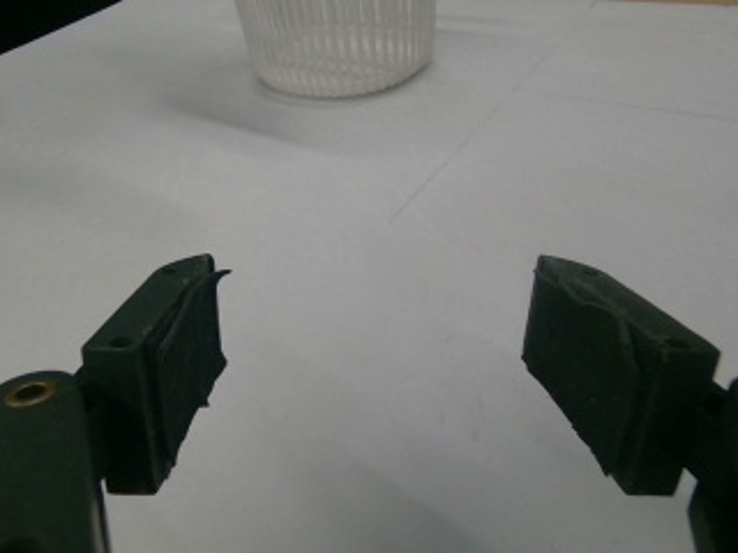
### Let me know how far beyond the spot at [402, 293] the spot at [510, 180] sits along the viewing direction. (Unit: cm) Answer in JSON.
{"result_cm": 4.3}

### Given the spot at [404, 443] and the spot at [224, 77], return the one closer to the camera. Answer in JSON.
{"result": "spot at [404, 443]"}

### need distance the spot at [8, 42] to the spot at [404, 443]
(Unit: cm) Answer in JSON.
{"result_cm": 69.8}

### Depth-wise, which is further back, the spot at [8, 42] or the spot at [575, 275]? Answer in JSON.
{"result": "spot at [8, 42]"}

### At what distance from the camera does the spot at [663, 471] appear? (Unit: cm) Answer in JSON.
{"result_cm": 7.6}

